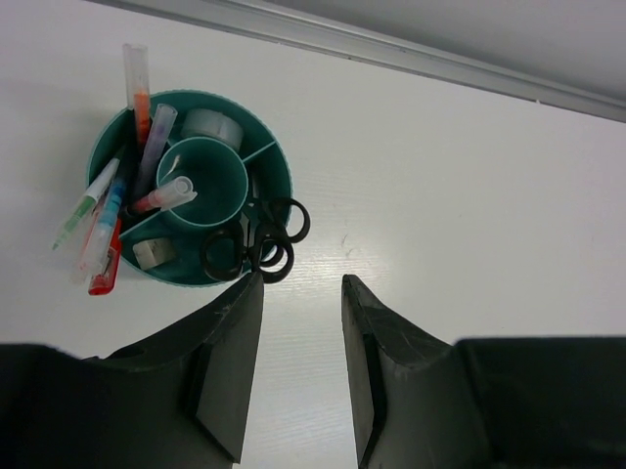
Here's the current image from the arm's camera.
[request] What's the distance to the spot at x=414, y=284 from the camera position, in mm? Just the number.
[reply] 473
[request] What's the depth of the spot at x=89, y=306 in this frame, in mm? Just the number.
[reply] 333
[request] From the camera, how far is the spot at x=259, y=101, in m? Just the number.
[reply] 0.407
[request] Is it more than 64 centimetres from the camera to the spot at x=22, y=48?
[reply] Nope
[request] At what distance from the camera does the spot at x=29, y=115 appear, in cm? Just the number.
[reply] 32.3
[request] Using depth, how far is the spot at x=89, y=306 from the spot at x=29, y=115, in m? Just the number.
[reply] 0.171
